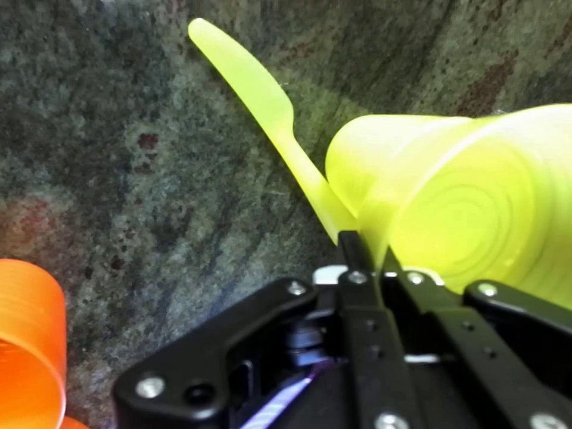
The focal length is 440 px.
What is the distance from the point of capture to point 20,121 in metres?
0.216

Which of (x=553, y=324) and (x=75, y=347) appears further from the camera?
(x=75, y=347)

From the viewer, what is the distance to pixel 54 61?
0.212 metres

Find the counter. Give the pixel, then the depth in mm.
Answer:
[162,197], 253 mm

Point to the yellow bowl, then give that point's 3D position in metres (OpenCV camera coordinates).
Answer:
[515,202], at (0.102, -0.005, 0.197)

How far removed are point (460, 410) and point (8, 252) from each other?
0.240 m

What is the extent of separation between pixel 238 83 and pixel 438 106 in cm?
13.7

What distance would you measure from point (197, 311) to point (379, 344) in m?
0.212

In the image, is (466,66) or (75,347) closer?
(75,347)

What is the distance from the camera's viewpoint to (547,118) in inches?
5.97

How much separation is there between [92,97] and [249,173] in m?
0.094

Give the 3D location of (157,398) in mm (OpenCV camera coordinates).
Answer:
(-24, 35, 82)

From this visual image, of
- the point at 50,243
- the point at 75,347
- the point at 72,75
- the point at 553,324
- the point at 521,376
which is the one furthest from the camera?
the point at 75,347

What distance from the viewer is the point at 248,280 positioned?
29.0 cm

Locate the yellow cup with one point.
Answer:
[366, 158]

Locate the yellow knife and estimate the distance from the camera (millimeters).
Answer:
(279,125), 257 millimeters

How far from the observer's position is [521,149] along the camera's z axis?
0.181 m

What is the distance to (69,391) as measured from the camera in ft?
0.905

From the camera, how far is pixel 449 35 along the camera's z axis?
0.276 metres

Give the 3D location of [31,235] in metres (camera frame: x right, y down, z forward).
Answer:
(-0.139, 0.011, 0.236)

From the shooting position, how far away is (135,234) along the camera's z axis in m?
0.255
